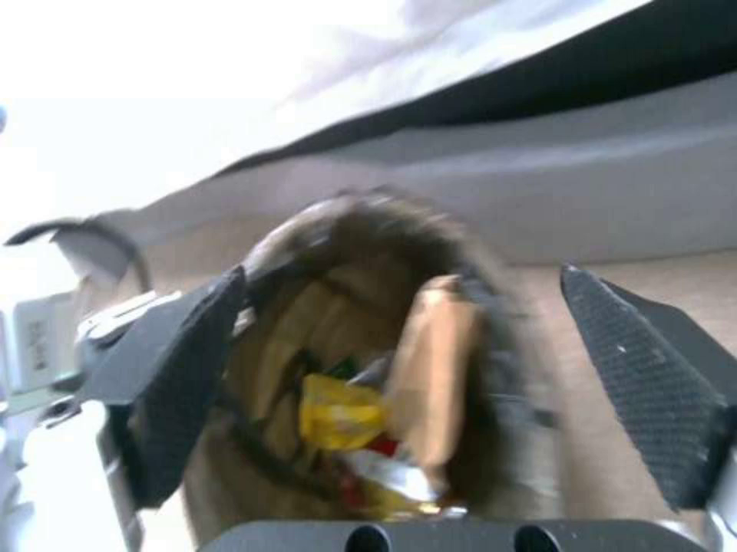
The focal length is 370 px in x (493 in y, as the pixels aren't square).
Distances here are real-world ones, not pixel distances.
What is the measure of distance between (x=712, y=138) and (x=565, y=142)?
11.1cm

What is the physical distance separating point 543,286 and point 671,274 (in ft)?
0.456

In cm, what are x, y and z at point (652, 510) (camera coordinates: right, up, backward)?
(30.2, -18.8, -39.5)

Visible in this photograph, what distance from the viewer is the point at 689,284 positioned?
16.64 inches

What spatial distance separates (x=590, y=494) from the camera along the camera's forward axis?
417mm

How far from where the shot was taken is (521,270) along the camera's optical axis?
0.517 meters

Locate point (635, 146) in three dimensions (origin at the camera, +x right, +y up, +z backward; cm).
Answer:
(23.9, 8.8, -33.2)

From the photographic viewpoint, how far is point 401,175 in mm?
491

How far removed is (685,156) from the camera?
12.84 inches

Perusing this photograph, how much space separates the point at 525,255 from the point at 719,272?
0.664 feet

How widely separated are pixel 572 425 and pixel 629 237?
0.179 metres

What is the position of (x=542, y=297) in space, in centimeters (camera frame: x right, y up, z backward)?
(23.2, -2.2, -50.0)

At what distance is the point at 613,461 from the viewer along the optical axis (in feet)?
1.371

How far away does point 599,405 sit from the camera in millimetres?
443

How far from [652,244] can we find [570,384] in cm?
15.3

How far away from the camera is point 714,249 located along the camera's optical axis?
16.18 inches

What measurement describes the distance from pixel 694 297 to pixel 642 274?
52 millimetres

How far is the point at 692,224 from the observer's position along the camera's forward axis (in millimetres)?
385
